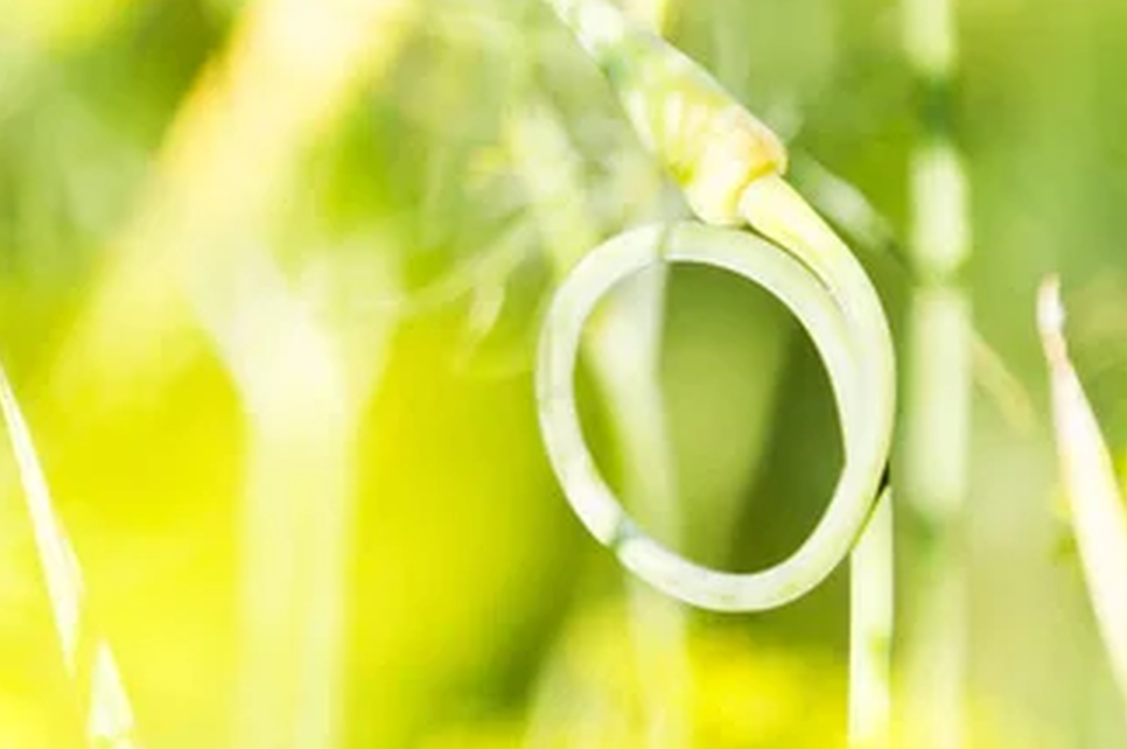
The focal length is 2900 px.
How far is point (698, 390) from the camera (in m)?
0.555
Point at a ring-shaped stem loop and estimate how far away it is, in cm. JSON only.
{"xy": [838, 351], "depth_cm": 45.5}
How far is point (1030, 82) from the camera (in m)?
0.542
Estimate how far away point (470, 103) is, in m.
0.558
